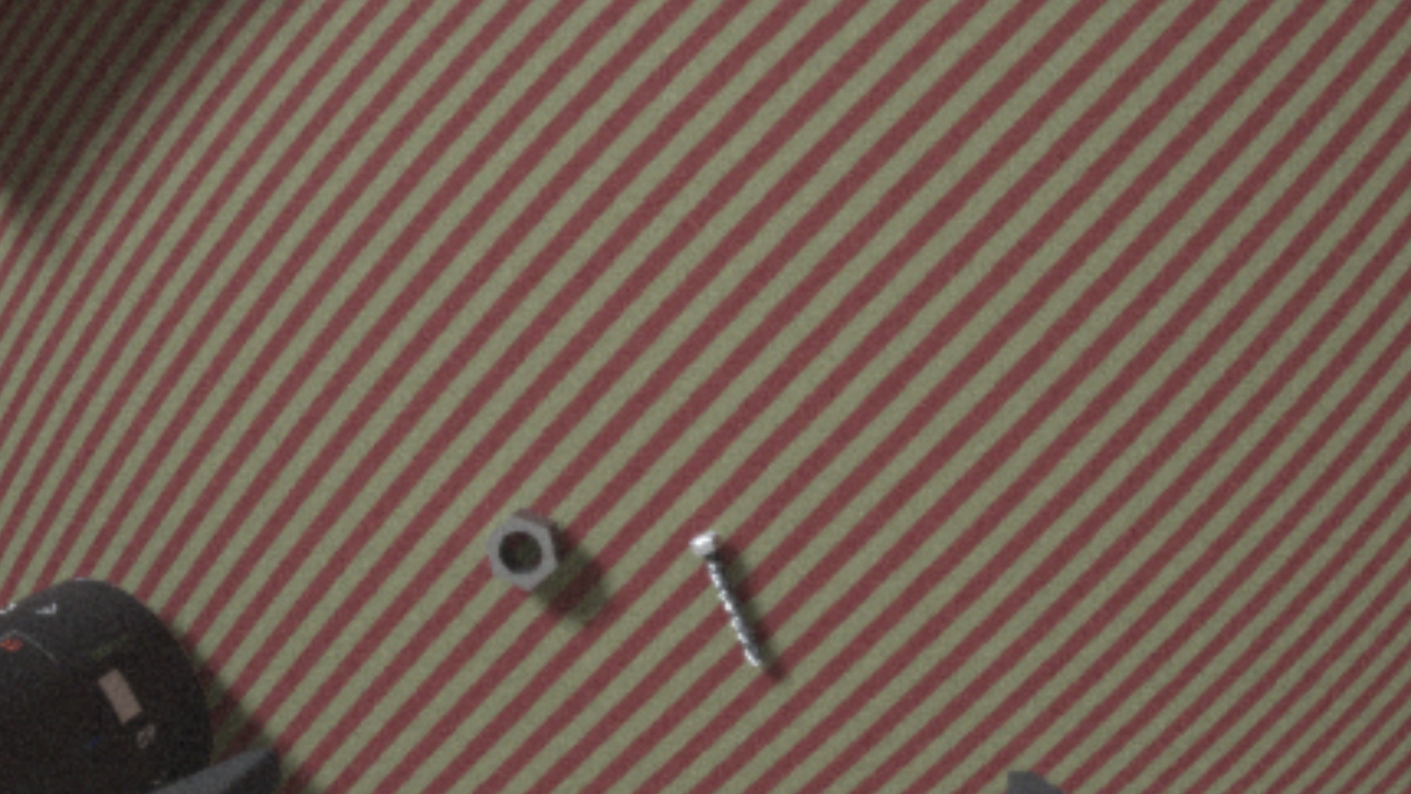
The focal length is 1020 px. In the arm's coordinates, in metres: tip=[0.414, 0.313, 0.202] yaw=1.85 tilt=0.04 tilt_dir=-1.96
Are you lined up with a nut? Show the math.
Nut: pixel (510, 562)
Where the gripper would land: (706, 560)
Offset right in the picture: about -0.047 m
Offset up in the picture: about 0.000 m
Picture right, in the arm's axes = (cos(yaw), sin(yaw)) = (cos(1.85), sin(1.85)) = (-0.276, 0.961)
Picture up, in the arm's axes = (-sin(yaw), cos(yaw)) = (-0.961, -0.276)
Move = offset right * picture right + offset up * picture up = -0.047 * (-0.276, 0.961) + 0.000 * (-0.961, -0.276) = (0.013, -0.045) m
Goal = tip + move = (0.414, 0.313) + (0.013, -0.045) = (0.427, 0.268) m
Length of the move = sqrt(0.013^2 + (-0.045)^2) = 0.047 m
Lined up (within 0.02 m)? 0.047 >= 0.02, so no
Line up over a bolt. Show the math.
Bolt: pixel (726, 595)
Where the gripper would land: (706, 560)
Offset right in the picture: about 0.005 m
Offset up in the picture: about -0.007 m
Picture right, in the arm's axes = (cos(yaw), sin(yaw)) = (cos(1.85), sin(1.85)) = (-0.276, 0.961)
Picture up, in the arm's axes = (-sin(yaw), cos(yaw)) = (-0.961, -0.276)
Move = offset right * picture right + offset up * picture up = 0.005 * (-0.276, 0.961) + (-0.007) * (-0.961, -0.276) = (0.005, 0.007) m
Goal = tip + move = (0.414, 0.313) + (0.005, 0.007) = (0.419, 0.320) m
Length of the move = sqrt(0.005^2 + 0.007^2) = 0.009 m
Already lined up (within 0.02 m)? 0.009 < 0.02, so yes
